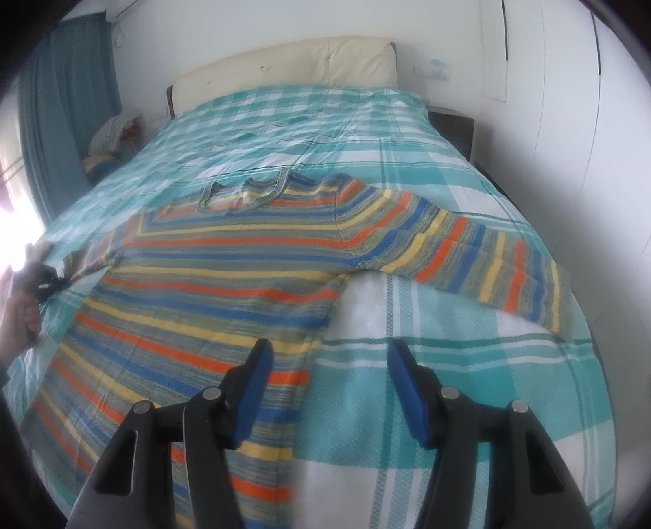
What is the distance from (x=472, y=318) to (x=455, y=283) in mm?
38

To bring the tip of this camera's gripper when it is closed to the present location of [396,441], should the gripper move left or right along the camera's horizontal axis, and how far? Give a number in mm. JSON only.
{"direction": "right", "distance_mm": 42}

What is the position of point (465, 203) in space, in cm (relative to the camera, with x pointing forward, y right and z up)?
(29.2, 18.5, 10.3)

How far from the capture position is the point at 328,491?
0.111m

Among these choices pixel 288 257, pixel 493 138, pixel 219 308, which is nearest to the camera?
pixel 219 308

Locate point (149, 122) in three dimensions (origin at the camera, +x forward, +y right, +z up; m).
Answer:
(1.492, -1.644, 1.428)

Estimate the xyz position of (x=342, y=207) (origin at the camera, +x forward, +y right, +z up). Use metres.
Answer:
(0.309, 0.017, 0.091)

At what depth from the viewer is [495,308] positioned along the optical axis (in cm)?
18.7

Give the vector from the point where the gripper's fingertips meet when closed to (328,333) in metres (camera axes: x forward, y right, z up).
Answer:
(0.069, -0.002, -0.007)

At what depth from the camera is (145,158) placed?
1046 millimetres

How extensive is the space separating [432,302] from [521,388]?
10.9cm

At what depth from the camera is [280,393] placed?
0.515 feet

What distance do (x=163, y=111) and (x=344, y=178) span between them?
222.2 centimetres

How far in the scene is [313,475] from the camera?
0.390 ft

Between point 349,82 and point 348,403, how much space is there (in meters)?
1.623

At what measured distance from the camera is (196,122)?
3.842 feet

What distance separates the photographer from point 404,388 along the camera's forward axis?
3.51 inches

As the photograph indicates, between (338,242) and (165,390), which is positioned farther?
(338,242)

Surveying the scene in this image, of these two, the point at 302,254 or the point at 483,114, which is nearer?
the point at 302,254

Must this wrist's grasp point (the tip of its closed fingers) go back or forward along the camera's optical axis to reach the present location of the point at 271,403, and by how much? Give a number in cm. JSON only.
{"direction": "forward", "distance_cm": 2.3}

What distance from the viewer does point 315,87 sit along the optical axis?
1.141m

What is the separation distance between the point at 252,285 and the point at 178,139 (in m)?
1.455

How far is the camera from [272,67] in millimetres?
1113

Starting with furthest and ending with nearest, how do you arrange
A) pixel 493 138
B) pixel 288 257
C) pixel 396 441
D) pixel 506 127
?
pixel 493 138 > pixel 506 127 > pixel 288 257 > pixel 396 441

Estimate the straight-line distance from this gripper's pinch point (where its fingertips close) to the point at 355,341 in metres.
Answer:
0.064

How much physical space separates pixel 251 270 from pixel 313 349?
0.115 metres

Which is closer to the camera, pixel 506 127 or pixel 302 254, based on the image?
pixel 302 254
